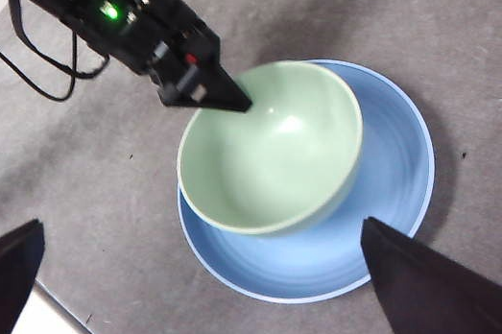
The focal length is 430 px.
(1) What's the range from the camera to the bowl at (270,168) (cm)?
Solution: Roughly 35 centimetres.
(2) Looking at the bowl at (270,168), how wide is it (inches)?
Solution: Roughly 5 inches.
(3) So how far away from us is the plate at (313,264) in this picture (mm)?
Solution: I'd estimate 309 millimetres.
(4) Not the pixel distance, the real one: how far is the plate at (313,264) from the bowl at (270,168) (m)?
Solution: That's roughly 0.08 metres.
